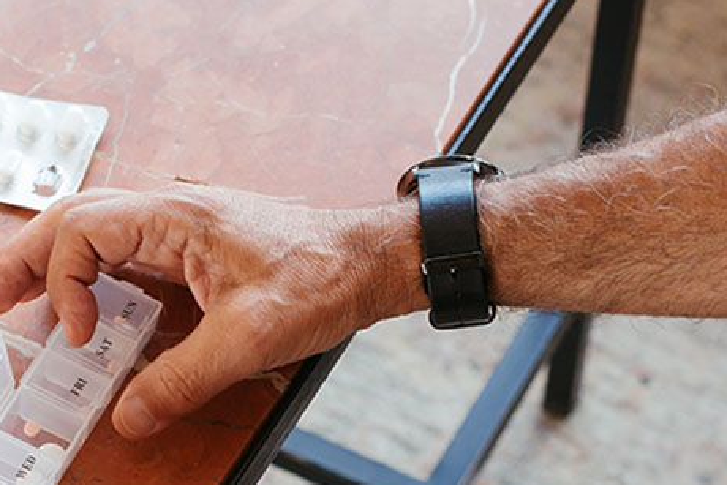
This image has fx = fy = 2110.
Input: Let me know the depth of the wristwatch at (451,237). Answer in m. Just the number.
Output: 0.856
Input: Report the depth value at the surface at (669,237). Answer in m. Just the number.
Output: 0.870
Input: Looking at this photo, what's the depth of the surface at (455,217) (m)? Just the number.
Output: 0.854
